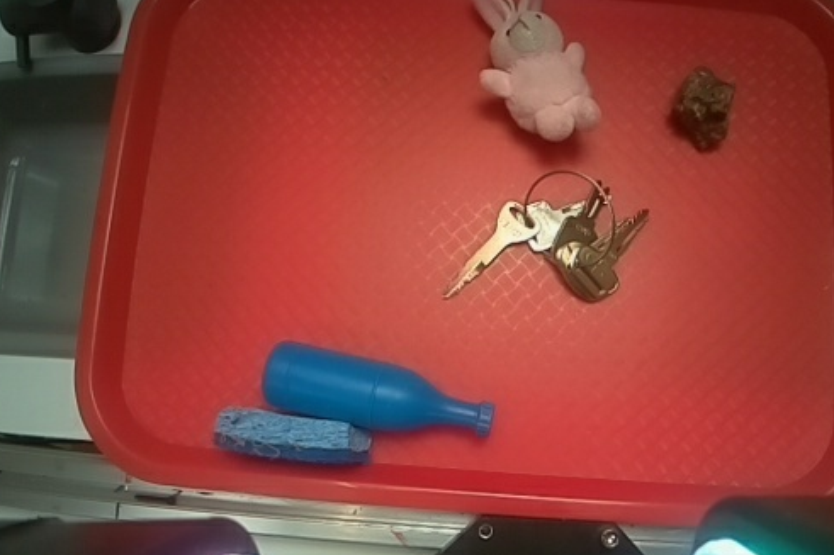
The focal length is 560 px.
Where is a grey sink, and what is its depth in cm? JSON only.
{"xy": [7, 218], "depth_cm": 32.4}
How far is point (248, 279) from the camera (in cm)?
30.7
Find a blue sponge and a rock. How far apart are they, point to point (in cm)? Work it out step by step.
Blue sponge: at (291, 433), depth ≈ 27.4 cm
Rock: at (702, 107), depth ≈ 29.7 cm
Gap across the image ≈ 27.4 cm
Depth gap = 29.7 − 27.4 = 2.3 cm
Straight-line distance = √(gap across the image² + depth gap²) = √(27.4² + 2.3²) = 27.5 cm
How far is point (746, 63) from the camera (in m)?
0.31
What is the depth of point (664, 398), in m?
0.30
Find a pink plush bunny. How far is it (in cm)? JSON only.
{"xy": [534, 65], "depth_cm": 29.0}
